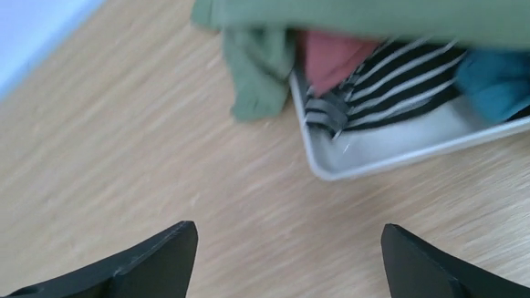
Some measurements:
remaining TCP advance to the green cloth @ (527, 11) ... 0.068 metres
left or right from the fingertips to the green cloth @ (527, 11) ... right
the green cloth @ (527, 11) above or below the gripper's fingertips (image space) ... above
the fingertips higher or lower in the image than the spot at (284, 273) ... higher
